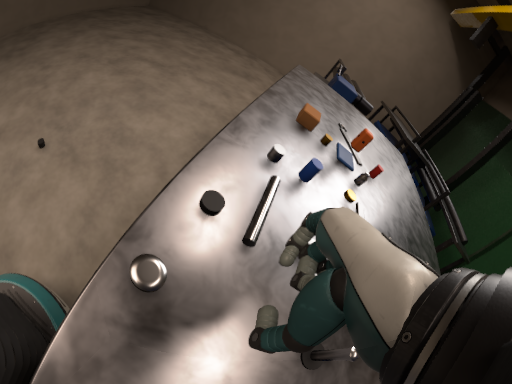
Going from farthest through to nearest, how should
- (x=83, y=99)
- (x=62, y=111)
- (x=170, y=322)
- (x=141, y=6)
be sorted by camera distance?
(x=141, y=6)
(x=83, y=99)
(x=62, y=111)
(x=170, y=322)

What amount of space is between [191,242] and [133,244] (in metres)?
0.07

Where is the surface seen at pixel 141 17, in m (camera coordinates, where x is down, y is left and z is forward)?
(-3.270, 2.146, 2.691)

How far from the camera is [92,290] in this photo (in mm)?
162

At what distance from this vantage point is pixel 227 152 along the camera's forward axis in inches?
15.05

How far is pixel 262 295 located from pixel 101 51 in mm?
2841

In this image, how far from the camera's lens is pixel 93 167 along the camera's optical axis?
1034 millimetres

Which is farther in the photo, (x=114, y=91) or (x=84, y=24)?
(x=84, y=24)

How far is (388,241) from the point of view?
3.51 inches

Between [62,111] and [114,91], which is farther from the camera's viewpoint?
[114,91]

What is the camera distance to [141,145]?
1304 millimetres

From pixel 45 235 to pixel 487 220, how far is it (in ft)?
13.62

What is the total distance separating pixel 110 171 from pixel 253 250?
1194 mm

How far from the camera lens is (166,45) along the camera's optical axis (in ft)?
7.69

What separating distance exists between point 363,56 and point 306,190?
408.9 centimetres

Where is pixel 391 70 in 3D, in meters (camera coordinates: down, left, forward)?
(-2.276, -2.539, 3.030)

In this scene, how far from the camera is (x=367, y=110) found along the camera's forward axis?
6.429ft

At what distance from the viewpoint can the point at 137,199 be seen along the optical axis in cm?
109.5

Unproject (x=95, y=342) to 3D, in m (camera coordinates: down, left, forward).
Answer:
(0.149, 0.159, 0.133)

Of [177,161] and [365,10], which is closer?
[177,161]

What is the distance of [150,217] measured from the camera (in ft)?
0.80

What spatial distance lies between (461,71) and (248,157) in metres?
5.00

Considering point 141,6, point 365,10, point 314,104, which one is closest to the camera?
point 314,104
